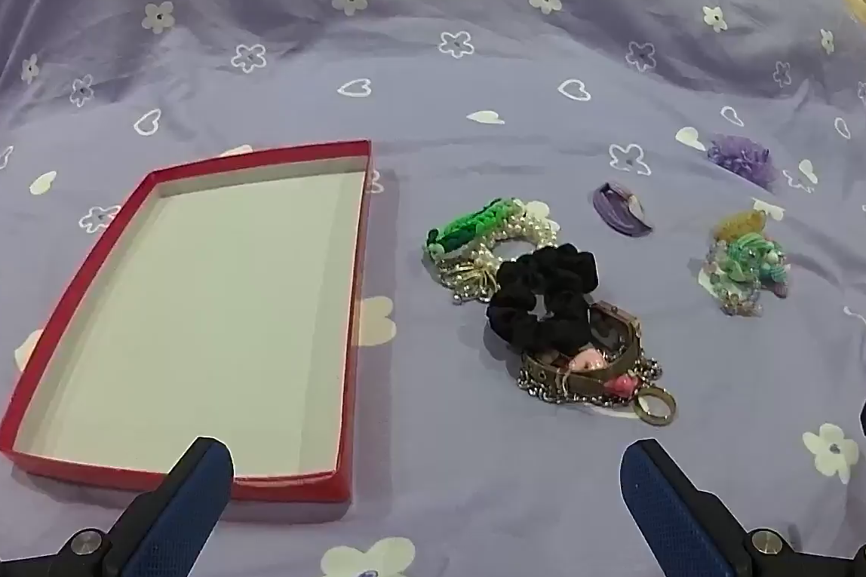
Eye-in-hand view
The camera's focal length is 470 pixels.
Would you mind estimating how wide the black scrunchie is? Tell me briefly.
A gripper closing on the black scrunchie needs an opening of about 2.0in.
